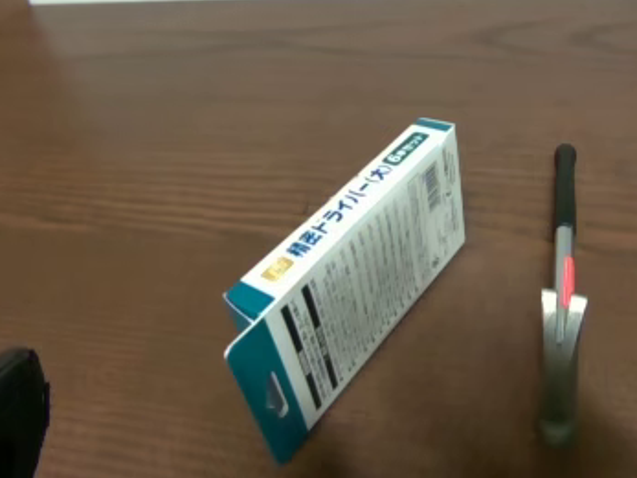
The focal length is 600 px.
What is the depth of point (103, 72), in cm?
53.7
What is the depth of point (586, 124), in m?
0.41
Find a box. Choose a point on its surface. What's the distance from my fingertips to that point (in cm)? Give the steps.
Where the fingertips would meet: pixel (378, 373), depth ≈ 9.5 cm
Box: pixel (320, 300), depth ≈ 23.0 cm
Ahead = object depth − fingertip depth = 23.0 − 9.5 = 13.5 cm
Right of the fingertips ≈ -2.4 cm
Down from the fingertips ≈ 1.9 cm
Distance = √(ahead² + right² + down²) = √(13.5² + (-2.4)² + 1.9²) = 13.8 cm
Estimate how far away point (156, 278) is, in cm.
33.1
